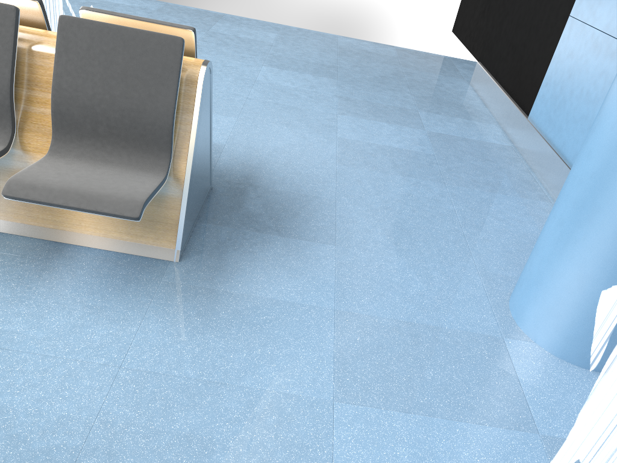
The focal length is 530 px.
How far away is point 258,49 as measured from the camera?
18.5ft

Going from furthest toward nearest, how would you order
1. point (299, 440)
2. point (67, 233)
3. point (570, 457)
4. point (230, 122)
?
point (230, 122) → point (67, 233) → point (299, 440) → point (570, 457)

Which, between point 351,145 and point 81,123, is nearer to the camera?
point 81,123

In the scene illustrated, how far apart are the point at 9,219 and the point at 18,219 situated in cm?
4

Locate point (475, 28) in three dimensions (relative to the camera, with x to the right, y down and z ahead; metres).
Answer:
(2.32, -2.84, 7.45)

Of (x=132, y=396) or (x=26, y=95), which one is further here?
(x=26, y=95)

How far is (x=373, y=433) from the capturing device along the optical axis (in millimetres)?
1765

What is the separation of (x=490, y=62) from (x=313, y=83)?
9.20 ft

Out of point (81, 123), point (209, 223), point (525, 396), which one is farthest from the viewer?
point (209, 223)

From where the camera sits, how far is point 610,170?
193 centimetres

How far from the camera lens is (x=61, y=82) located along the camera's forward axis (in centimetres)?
212

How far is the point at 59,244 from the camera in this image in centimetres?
232

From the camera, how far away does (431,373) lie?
6.71 ft

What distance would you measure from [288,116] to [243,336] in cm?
245

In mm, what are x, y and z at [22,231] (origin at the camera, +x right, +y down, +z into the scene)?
(-1240, 1, 2318)

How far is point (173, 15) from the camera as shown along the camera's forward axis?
20.7 ft

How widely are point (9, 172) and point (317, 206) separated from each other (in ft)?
4.96

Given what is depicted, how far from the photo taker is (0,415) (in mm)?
1589

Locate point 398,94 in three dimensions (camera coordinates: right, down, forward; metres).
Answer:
(0.87, -1.32, 5.14)

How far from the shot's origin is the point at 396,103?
488cm

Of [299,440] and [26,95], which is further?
[26,95]

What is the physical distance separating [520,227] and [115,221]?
2290 mm

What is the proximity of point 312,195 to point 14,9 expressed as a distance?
1682mm
